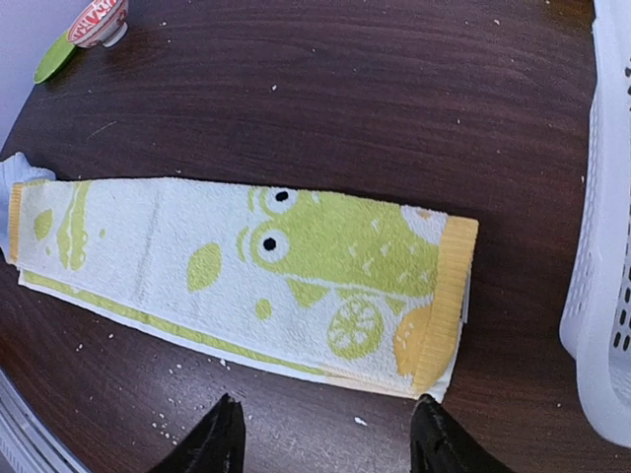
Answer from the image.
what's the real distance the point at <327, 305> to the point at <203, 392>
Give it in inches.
4.6 inches
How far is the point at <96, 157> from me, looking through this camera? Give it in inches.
12.5 inches
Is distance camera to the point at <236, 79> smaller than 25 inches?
Yes
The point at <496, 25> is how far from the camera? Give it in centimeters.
24.5 centimeters
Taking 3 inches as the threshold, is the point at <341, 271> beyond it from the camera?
Yes
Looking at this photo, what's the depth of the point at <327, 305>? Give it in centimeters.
20.9 centimeters
